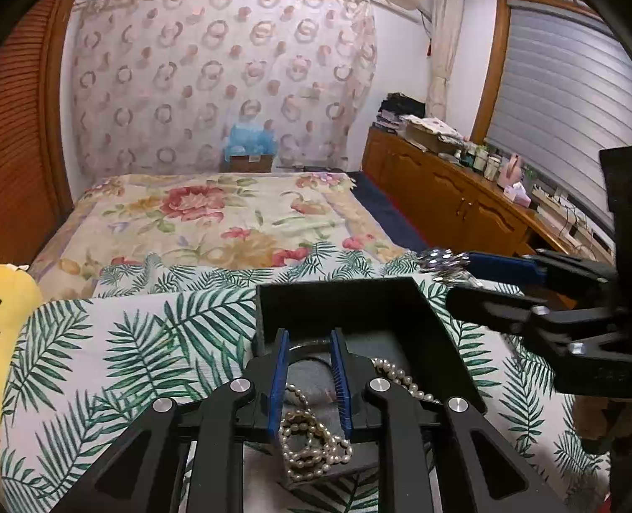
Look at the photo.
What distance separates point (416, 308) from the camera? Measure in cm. 19.6 centimeters
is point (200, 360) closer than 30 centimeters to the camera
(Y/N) Y
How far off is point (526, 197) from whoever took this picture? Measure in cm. 100.8 centimeters
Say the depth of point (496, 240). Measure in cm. 108.2 centimeters
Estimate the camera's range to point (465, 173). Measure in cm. 128.1 centimeters
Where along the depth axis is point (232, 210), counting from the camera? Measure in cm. 92.1 centimeters
